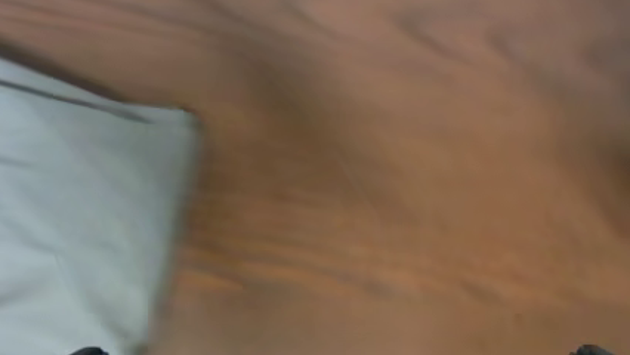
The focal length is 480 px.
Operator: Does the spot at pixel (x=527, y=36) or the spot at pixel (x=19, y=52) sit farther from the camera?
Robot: spot at pixel (x=527, y=36)
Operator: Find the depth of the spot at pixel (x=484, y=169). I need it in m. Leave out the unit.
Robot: 0.410
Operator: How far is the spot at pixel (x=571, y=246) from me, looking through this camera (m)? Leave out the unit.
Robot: 0.401
